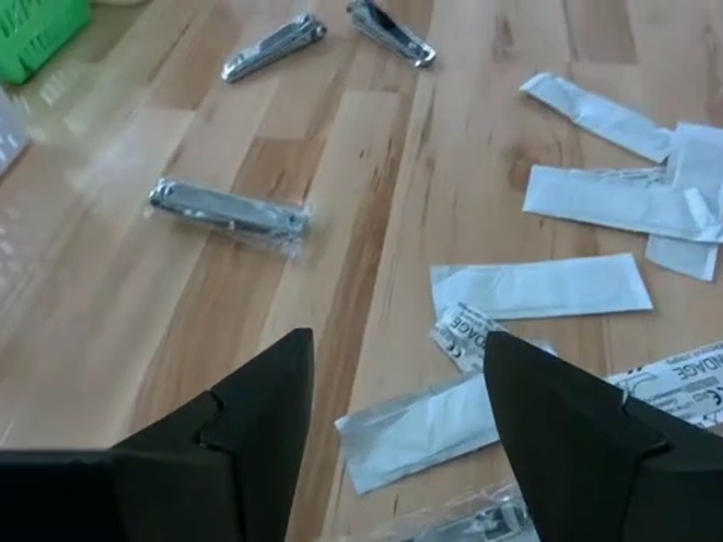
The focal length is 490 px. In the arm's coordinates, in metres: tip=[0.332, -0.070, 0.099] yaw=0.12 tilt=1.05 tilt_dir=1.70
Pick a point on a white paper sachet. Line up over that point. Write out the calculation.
White paper sachet: pixel (595, 113)
Spot straight below the gripper: (385, 481)
Offset right in the image ~ 0.124 m
Offset up in the image ~ 0.190 m
Image right, in the arm's axes = (cos(yaw), sin(yaw)) = (cos(0.12), sin(0.12)) = (0.993, 0.120)
Image up, in the arm's axes = (-sin(yaw), cos(yaw)) = (-0.120, 0.993)
Move = offset right * image right + offset up * image up = 0.124 * (0.993, 0.120) + 0.190 * (-0.120, 0.993) = (0.100, 0.204) m
Goal = tip + move = (0.332, -0.070) + (0.100, 0.204) = (0.432, 0.134) m
Distance to move = sqrt(0.100**2 + 0.204**2) = 0.227 m
Lined up to begin with (within 0.02 m)? 0.227 >= 0.02, so no
